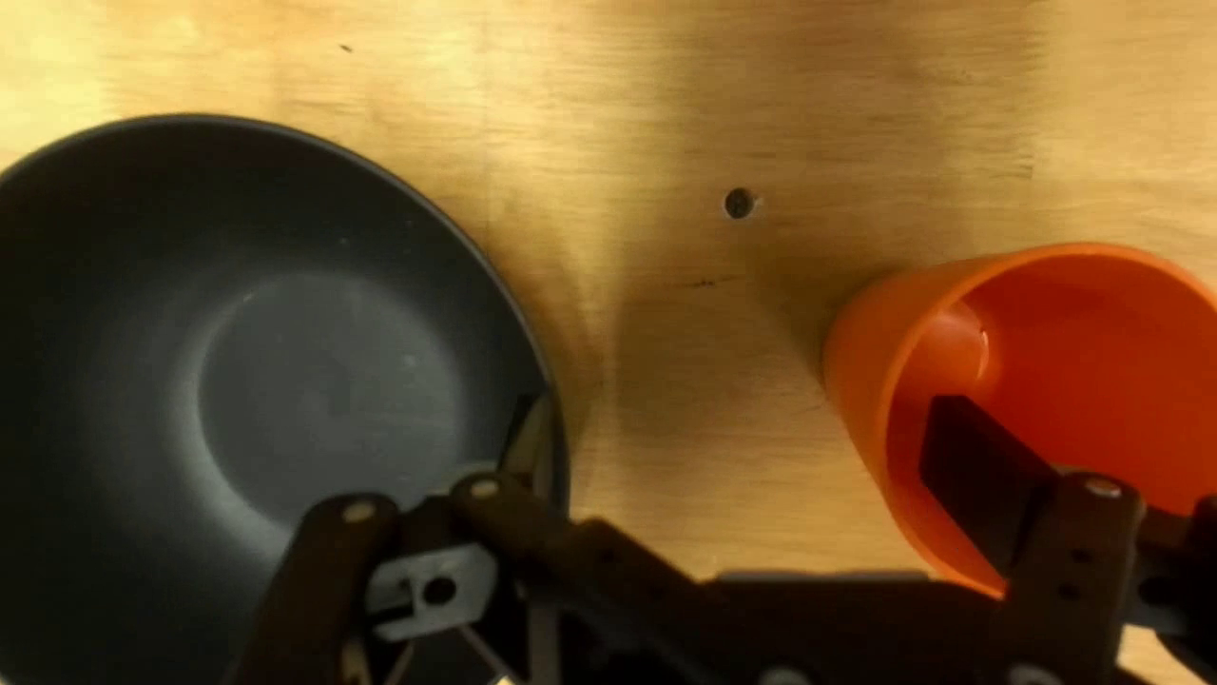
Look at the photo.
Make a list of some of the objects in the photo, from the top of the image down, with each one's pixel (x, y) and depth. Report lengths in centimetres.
black bowl: [216, 330], 23.3 cm
orange plastic cup: [1100, 358], 18.5 cm

